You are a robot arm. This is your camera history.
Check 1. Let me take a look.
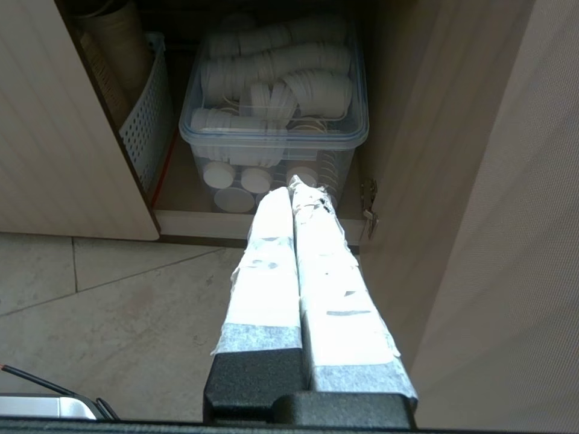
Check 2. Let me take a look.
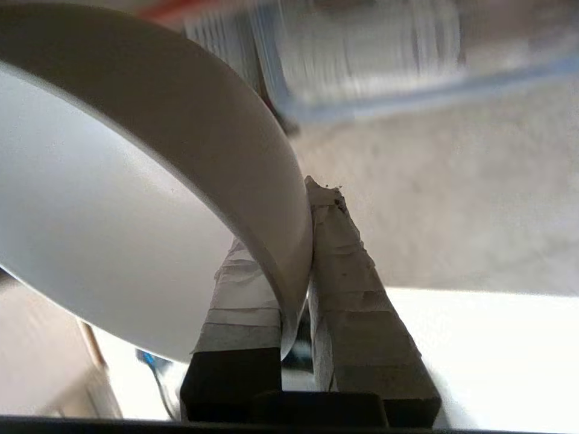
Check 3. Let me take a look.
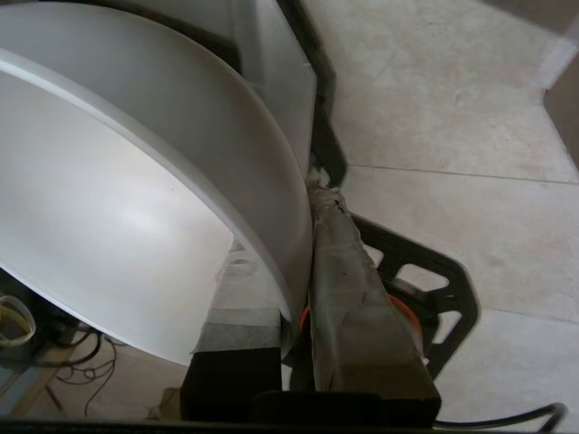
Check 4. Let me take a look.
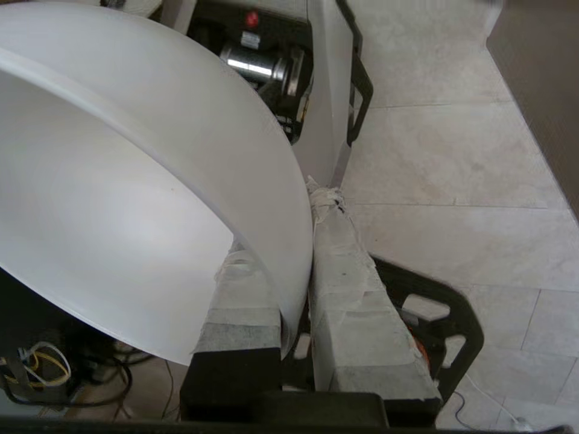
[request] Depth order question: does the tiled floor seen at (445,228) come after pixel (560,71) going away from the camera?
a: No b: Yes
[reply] b
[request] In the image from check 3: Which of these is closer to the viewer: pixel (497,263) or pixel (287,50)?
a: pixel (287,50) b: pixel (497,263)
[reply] a
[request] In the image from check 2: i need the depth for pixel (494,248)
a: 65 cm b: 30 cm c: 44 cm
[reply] a
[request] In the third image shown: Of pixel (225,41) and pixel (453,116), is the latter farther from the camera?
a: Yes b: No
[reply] a
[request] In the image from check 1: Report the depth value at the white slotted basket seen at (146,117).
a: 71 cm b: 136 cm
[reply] a
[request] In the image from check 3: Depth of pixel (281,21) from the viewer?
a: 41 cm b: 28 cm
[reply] a
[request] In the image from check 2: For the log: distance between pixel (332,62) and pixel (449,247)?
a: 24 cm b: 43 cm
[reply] b
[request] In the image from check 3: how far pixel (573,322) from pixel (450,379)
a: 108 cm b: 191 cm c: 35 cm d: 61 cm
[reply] c
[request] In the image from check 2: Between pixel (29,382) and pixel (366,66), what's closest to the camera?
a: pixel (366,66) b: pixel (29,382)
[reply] a
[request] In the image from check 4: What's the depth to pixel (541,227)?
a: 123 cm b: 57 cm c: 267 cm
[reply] a
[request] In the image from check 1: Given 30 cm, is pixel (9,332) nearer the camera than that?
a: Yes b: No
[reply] b
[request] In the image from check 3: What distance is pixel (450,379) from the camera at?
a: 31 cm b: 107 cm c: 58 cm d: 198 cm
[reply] b
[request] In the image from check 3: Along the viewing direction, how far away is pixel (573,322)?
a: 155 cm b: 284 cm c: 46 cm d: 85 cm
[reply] d
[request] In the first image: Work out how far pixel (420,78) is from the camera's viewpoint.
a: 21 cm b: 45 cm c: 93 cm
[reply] b
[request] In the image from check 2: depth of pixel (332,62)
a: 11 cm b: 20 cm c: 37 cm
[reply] c
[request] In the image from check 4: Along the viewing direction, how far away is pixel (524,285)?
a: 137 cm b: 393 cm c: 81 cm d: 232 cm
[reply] a
